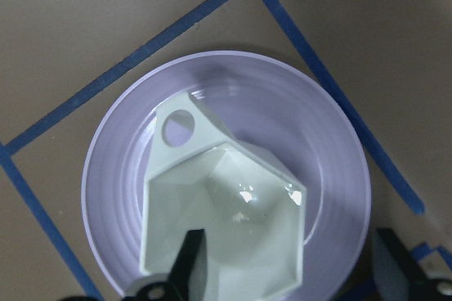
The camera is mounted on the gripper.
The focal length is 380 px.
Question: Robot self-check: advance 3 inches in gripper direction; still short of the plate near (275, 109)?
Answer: yes

